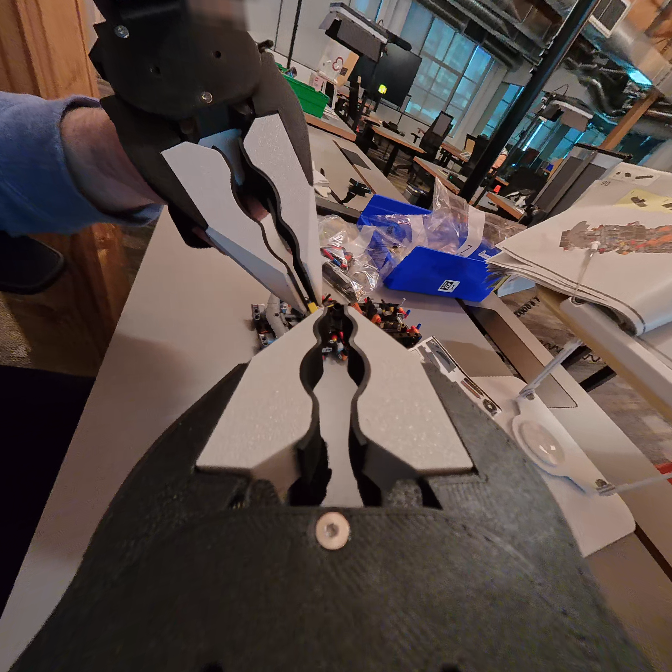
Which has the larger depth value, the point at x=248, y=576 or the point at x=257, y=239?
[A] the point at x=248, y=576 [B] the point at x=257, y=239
B
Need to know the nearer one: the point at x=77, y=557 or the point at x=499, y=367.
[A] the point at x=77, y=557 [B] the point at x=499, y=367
A
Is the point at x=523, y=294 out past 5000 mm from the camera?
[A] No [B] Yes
A
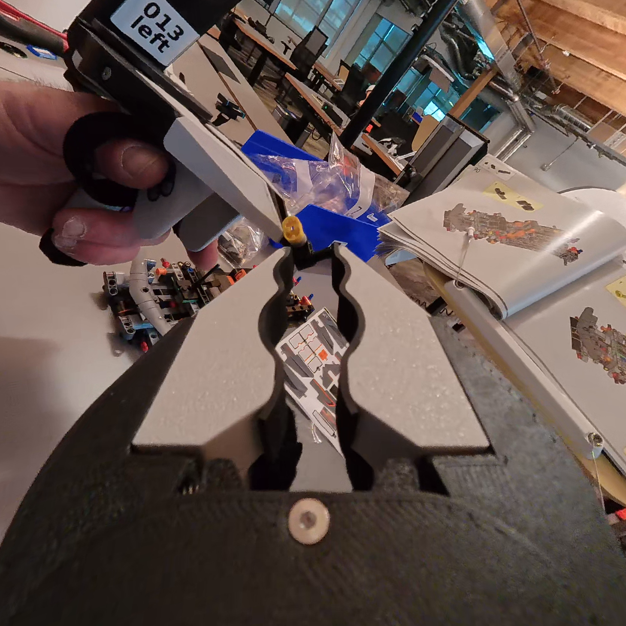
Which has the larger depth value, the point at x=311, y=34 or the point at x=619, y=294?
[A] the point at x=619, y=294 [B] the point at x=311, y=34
B
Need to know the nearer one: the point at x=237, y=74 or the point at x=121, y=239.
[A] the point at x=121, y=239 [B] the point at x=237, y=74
A
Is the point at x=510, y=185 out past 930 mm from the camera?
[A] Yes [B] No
B
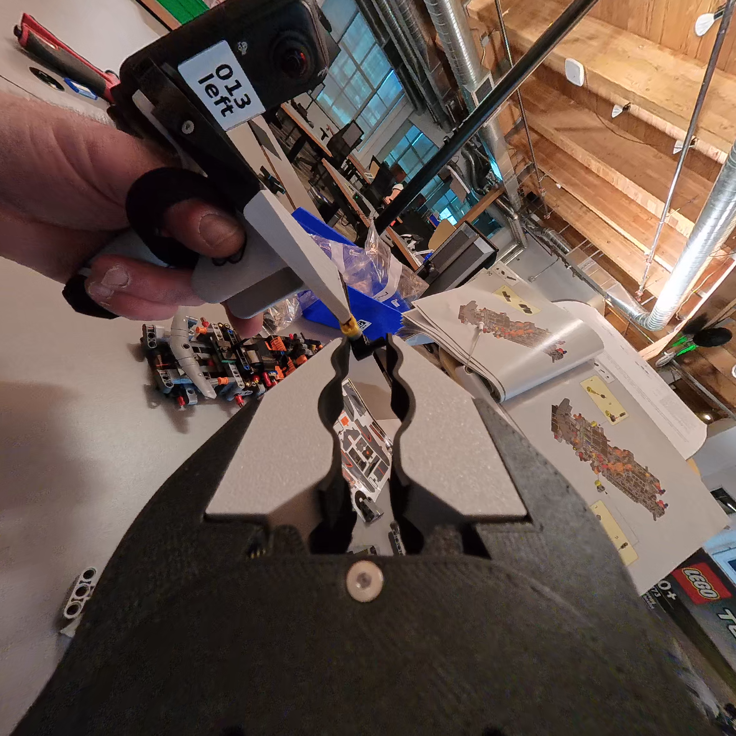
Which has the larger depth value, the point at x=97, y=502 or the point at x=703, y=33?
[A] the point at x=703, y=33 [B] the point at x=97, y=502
A
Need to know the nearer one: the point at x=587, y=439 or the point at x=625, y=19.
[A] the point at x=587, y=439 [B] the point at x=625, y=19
A
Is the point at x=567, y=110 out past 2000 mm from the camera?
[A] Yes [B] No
A
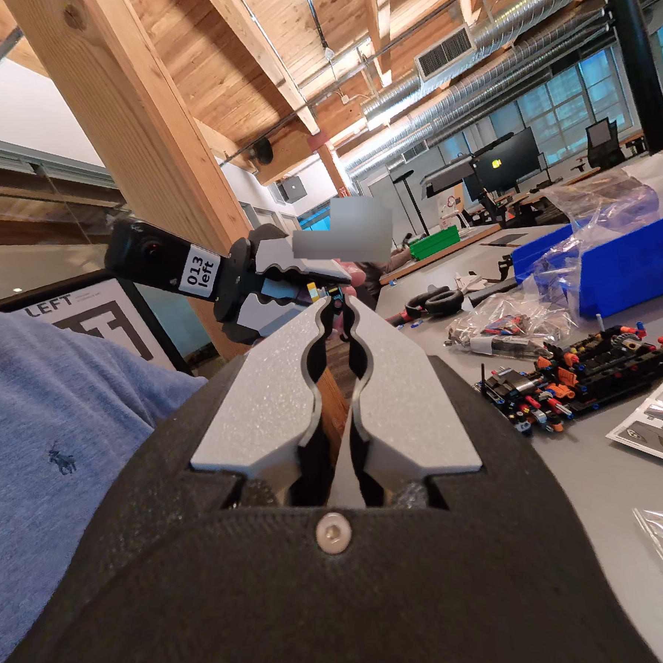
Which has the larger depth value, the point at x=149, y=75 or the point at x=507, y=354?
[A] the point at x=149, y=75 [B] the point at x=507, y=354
A
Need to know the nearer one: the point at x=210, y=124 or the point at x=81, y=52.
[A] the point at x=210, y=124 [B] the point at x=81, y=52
B
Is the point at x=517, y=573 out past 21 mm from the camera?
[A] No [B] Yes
B
